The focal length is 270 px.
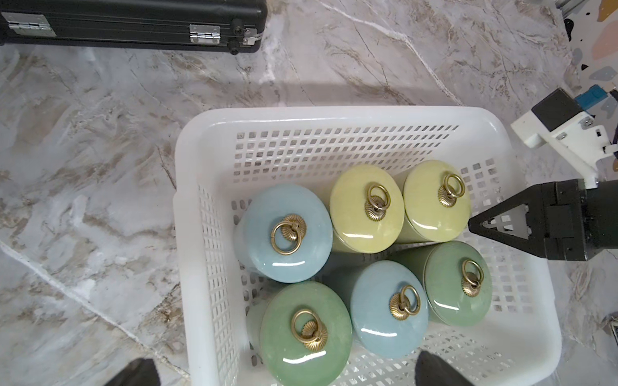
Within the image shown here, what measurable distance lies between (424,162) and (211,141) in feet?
0.68

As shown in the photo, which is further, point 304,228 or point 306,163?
point 306,163

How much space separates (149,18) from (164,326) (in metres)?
0.29

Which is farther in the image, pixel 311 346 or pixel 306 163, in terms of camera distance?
pixel 306 163

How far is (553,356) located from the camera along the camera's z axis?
278mm

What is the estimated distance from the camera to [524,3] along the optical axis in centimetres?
58.5

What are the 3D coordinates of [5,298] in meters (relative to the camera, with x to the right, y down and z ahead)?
(-0.271, 0.088, 0.213)

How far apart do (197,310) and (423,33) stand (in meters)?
0.50

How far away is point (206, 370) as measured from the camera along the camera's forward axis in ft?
0.54

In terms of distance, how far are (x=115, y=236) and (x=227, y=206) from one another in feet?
0.37

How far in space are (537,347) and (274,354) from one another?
0.28 meters

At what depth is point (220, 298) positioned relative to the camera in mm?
214

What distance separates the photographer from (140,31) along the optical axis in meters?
0.28

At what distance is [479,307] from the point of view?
260mm

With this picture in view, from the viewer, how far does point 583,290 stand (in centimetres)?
46.9

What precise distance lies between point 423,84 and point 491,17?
0.737 ft

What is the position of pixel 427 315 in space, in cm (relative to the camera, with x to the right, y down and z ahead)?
(10.0, 10.0, 23.3)

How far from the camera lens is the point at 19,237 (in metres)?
0.23

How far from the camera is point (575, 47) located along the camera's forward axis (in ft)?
2.17

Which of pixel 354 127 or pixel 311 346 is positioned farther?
pixel 354 127

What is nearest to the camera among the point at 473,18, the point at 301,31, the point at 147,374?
the point at 147,374

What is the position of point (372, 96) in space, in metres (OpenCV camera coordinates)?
(0.088, -0.127, 0.407)

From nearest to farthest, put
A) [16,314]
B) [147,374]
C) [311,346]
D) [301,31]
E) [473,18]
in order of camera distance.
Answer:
[147,374]
[311,346]
[16,314]
[301,31]
[473,18]
